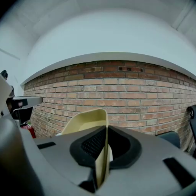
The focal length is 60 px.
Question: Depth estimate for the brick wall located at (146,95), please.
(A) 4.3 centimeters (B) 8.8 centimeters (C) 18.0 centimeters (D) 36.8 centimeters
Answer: D

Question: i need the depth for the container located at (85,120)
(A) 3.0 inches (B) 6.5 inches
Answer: B

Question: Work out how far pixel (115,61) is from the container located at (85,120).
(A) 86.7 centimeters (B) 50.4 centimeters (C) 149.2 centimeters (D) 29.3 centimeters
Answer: B

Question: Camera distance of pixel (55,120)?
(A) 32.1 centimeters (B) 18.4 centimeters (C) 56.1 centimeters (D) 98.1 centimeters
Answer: C

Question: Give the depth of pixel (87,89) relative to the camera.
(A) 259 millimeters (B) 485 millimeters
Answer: B

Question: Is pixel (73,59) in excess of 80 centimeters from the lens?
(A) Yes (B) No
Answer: B

